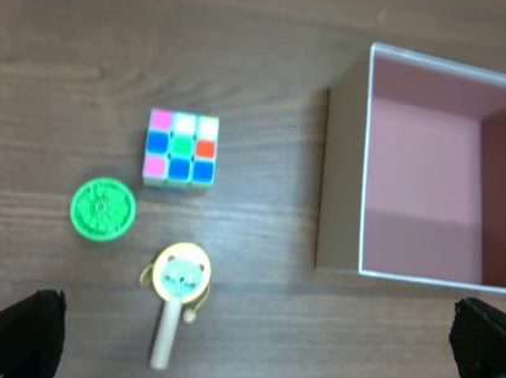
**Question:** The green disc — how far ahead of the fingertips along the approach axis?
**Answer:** About 21.0 cm

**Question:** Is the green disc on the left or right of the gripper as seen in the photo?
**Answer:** Left

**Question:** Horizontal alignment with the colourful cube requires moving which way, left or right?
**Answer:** Left

